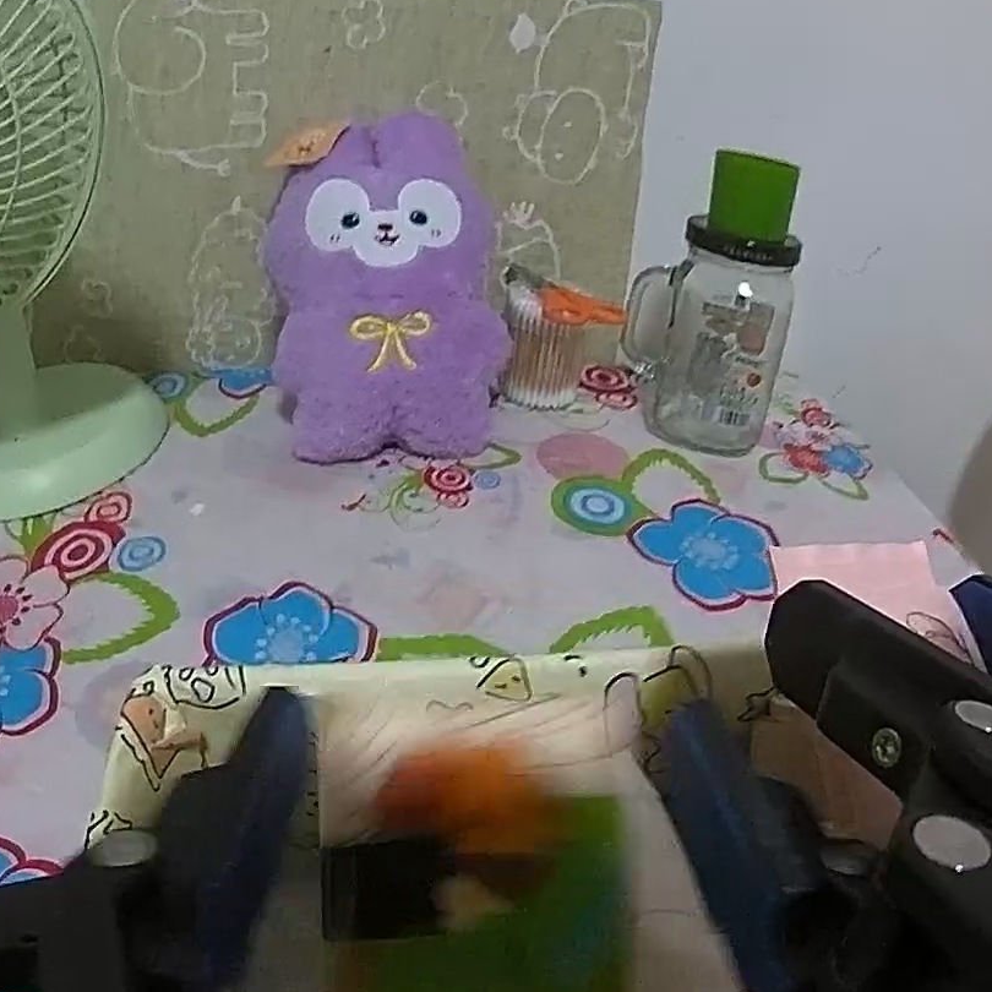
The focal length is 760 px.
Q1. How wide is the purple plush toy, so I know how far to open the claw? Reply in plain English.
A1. It measures about 4.6 inches.

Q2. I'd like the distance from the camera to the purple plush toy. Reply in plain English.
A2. Close to 15.7 inches.

